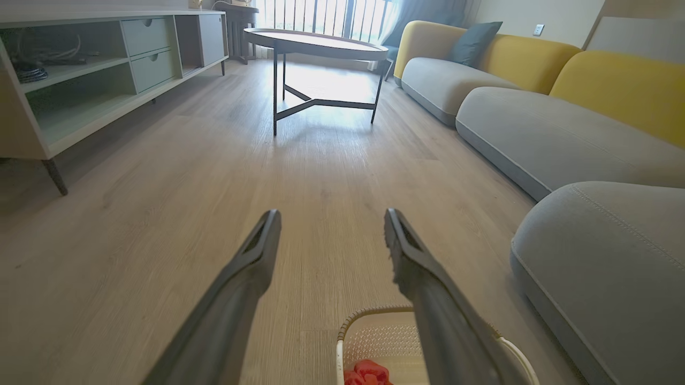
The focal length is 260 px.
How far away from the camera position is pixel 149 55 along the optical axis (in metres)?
1.197

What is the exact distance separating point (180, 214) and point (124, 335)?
15.29 inches

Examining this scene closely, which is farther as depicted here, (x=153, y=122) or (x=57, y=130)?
(x=153, y=122)

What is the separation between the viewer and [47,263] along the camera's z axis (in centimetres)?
63.0

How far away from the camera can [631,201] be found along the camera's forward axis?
1.629 ft

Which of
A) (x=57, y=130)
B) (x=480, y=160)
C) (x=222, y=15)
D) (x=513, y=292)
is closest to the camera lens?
(x=513, y=292)

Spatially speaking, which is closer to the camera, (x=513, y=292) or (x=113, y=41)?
(x=513, y=292)

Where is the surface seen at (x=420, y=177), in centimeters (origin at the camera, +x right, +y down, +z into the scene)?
(37.3, -3.2, 121.8)

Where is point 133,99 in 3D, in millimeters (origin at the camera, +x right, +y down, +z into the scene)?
(-886, -363, 1105)

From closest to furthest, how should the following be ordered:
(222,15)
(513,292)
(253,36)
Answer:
1. (513,292)
2. (253,36)
3. (222,15)

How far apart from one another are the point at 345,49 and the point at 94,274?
1.202 m

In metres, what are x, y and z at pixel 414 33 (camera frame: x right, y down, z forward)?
(0.722, -1.466, 2.535)

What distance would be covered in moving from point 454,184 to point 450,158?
281mm

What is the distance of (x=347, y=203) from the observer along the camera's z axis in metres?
0.981

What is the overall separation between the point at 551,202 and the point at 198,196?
1039 millimetres

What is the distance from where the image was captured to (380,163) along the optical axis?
1283 mm

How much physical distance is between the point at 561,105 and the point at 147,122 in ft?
6.891

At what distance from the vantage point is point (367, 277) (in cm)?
71.2

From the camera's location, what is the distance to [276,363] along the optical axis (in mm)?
510

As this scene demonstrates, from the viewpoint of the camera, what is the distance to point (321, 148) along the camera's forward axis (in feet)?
4.430

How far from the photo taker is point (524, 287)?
2.174ft

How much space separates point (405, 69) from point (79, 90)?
2434 mm

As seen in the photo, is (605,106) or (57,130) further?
(605,106)
